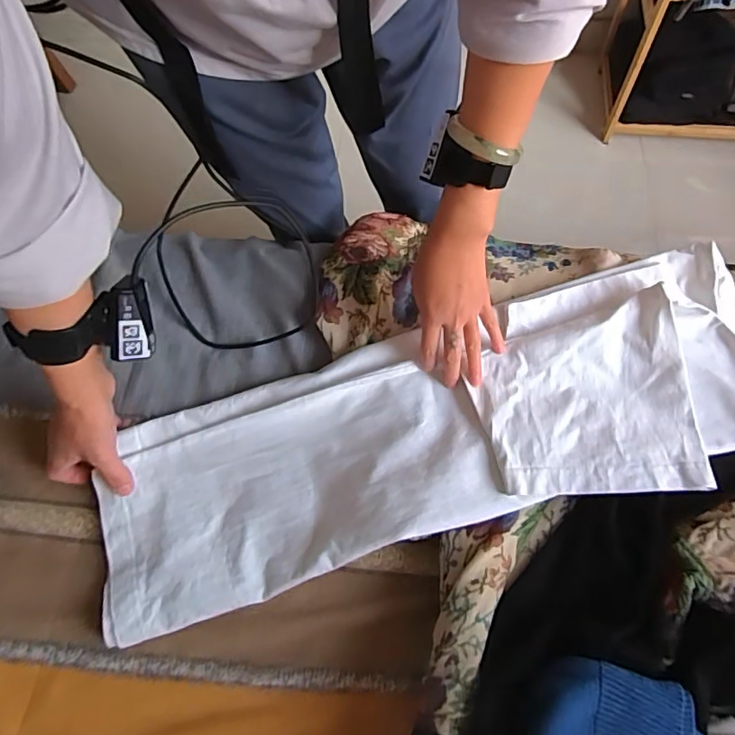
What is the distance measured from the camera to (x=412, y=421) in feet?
1.813

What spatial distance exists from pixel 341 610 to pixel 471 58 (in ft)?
1.685

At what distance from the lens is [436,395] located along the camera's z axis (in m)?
0.558

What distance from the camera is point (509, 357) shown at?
0.538m

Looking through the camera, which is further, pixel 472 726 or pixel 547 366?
pixel 547 366

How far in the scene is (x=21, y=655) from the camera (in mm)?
579

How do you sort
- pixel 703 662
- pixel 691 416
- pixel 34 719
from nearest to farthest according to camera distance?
1. pixel 703 662
2. pixel 691 416
3. pixel 34 719

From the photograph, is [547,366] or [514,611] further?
[547,366]

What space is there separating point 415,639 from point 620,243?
116.7 cm

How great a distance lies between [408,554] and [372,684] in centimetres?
11.2

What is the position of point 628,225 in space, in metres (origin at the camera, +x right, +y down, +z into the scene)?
(0.703, -0.382, 1.302)

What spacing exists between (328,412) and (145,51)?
0.392 metres

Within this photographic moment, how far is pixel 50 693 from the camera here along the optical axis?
56.2cm

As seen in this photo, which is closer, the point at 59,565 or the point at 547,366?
the point at 547,366

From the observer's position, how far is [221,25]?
409 millimetres

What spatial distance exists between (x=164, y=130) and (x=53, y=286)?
55.8 cm

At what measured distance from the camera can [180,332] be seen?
65.0 centimetres

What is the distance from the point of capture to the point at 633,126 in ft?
4.070

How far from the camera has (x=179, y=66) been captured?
18.13 inches

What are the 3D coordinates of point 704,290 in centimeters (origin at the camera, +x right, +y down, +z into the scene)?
(37.6, -8.6, 54.1)

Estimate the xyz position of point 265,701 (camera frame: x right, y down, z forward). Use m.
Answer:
(-0.092, 0.312, 0.566)

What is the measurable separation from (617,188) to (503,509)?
46.11 inches

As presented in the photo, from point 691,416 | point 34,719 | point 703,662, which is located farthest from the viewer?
point 34,719
